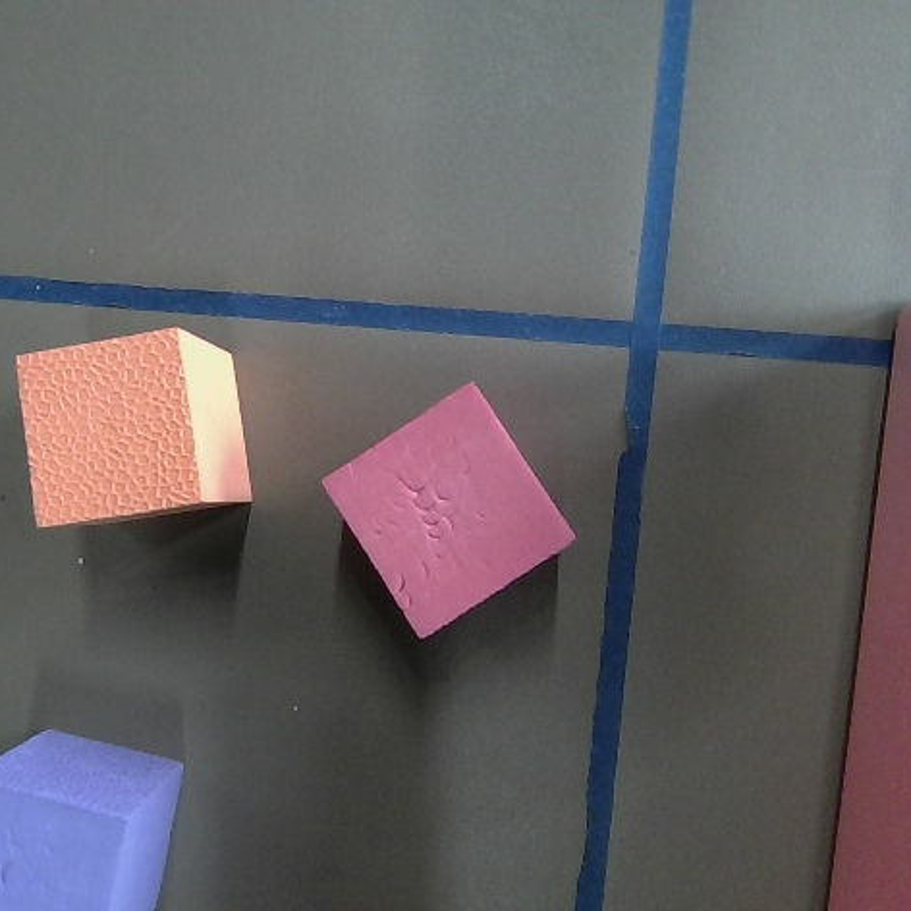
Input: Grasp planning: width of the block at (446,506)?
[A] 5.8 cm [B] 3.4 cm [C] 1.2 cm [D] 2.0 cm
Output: A
